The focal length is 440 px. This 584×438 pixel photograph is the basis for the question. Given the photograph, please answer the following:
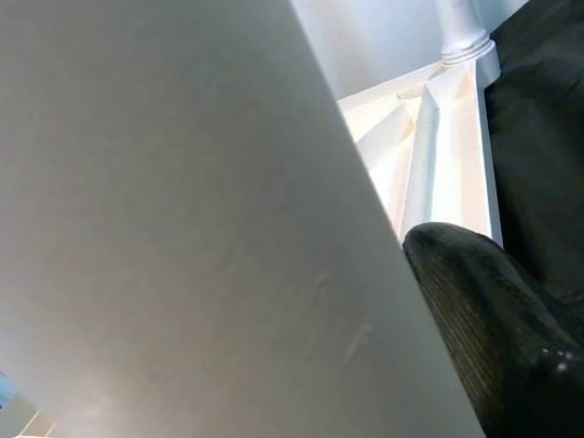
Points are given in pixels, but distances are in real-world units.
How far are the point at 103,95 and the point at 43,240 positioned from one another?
0.079ft

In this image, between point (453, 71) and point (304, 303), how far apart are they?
539 millimetres

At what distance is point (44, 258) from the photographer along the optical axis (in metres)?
0.068

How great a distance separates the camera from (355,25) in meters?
0.557

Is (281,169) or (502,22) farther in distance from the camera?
(502,22)

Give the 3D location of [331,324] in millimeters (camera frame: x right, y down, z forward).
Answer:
(6, 16, 68)

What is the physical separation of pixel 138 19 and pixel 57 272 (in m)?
0.041

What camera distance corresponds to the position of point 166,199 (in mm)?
67

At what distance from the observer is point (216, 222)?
0.069 metres

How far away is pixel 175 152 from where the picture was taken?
6.7cm

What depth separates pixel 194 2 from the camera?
0.065 meters

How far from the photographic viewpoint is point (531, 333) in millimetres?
66

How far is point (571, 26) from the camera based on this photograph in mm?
475

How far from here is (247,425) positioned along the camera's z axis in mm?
72

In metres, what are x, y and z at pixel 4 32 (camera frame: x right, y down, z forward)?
(-0.040, -0.026, 0.061)

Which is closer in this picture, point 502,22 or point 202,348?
point 202,348

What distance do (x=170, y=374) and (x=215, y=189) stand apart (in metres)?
0.033

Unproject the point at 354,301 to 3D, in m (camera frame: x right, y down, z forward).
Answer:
(0.010, 0.013, 0.068)

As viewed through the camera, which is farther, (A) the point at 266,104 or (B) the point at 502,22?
(B) the point at 502,22

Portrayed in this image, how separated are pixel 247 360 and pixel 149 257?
23 millimetres

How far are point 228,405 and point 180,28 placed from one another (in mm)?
60
